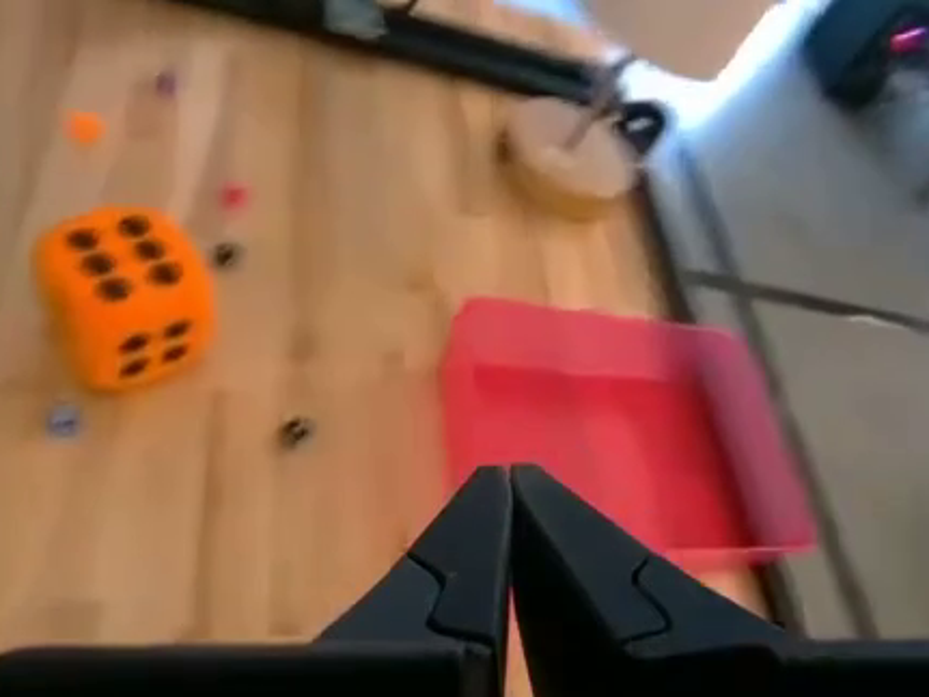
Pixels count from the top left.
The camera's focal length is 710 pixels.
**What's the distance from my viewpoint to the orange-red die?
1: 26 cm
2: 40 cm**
2

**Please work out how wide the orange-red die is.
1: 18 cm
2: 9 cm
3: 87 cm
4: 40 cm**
2

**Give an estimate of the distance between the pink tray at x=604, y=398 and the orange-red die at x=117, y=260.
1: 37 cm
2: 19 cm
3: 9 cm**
1

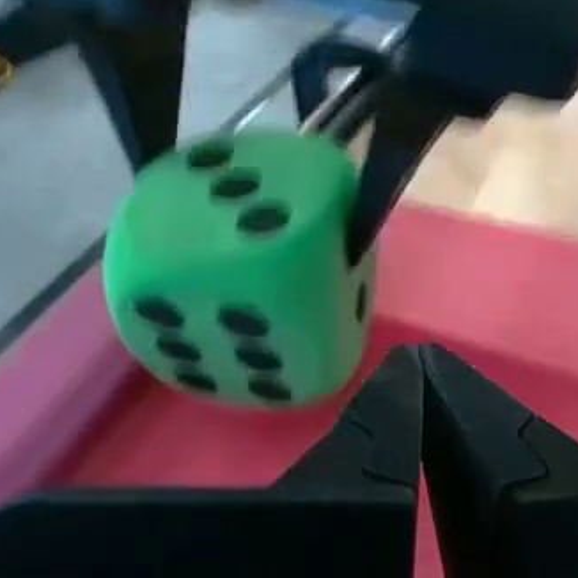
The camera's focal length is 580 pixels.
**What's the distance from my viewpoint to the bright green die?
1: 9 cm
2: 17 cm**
2

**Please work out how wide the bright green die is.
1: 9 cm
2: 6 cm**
1

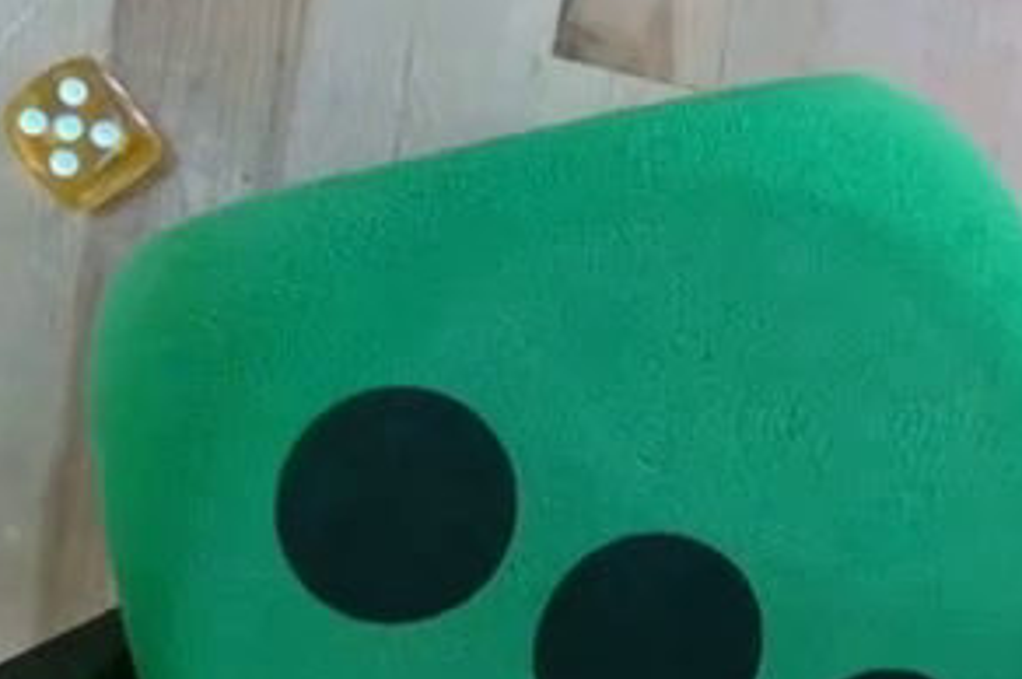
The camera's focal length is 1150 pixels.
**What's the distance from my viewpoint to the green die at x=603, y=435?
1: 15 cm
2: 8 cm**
2

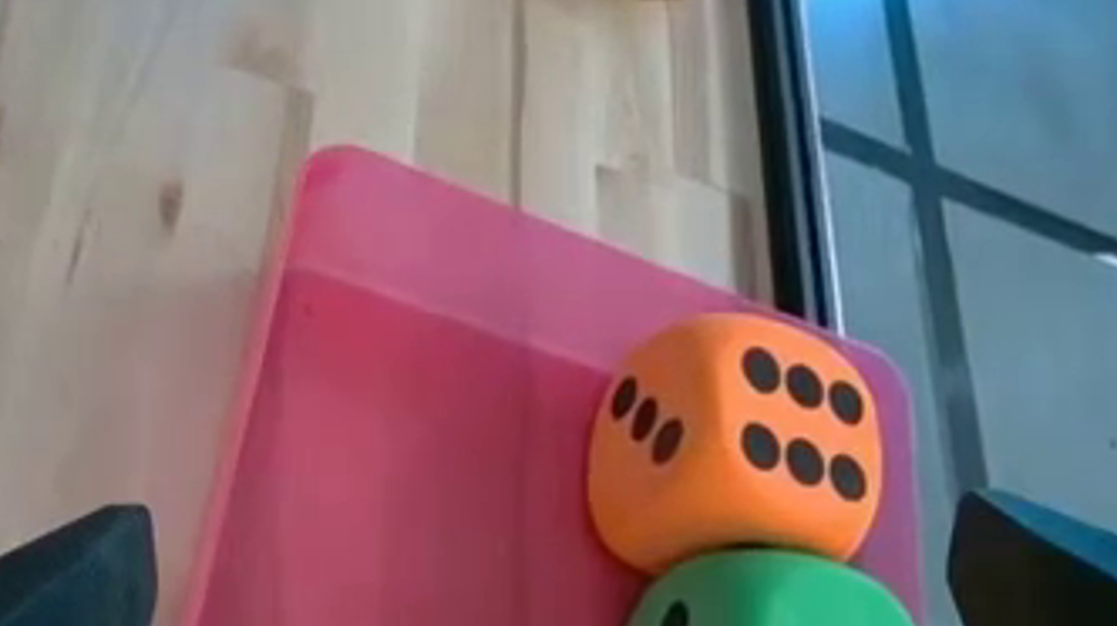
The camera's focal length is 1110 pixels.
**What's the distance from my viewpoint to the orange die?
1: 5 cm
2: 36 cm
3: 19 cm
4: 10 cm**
2

